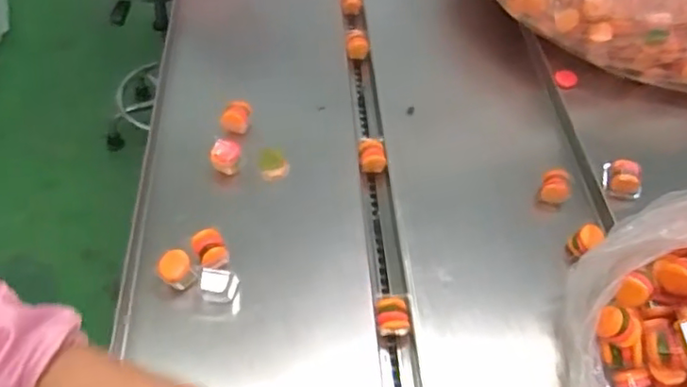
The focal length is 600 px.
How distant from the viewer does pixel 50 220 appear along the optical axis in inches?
60.35

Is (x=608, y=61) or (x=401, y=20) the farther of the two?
(x=401, y=20)

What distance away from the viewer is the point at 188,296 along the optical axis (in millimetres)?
575

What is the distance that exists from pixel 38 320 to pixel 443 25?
2.960 ft

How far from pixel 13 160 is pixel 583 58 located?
56.97 inches

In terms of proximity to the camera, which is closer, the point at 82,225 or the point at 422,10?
the point at 422,10

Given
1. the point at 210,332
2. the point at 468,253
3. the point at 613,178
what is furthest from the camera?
the point at 468,253

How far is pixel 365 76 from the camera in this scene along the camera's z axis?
0.792 meters

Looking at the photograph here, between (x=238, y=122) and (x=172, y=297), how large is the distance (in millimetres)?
216

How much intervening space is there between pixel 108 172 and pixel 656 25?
1409 millimetres

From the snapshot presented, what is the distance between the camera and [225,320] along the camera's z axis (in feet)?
1.900

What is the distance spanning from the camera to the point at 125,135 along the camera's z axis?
64.03 inches

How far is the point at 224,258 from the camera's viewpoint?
1.848 feet

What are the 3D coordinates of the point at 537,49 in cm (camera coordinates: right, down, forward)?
(25.9, -19.2, 79.9)

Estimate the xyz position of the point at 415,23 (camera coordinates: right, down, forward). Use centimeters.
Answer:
(14.0, -33.1, 116.1)

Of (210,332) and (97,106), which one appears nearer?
(210,332)

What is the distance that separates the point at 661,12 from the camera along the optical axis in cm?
69.9

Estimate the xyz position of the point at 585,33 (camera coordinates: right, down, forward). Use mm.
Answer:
(294, -194, 727)

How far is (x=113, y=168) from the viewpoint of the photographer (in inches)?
65.69

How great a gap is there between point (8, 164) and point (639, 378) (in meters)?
1.578

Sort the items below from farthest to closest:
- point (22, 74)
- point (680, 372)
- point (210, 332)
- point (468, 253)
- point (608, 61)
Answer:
point (22, 74), point (468, 253), point (608, 61), point (210, 332), point (680, 372)

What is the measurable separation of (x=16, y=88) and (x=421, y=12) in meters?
1.230

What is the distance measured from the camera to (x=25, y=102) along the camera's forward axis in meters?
1.703
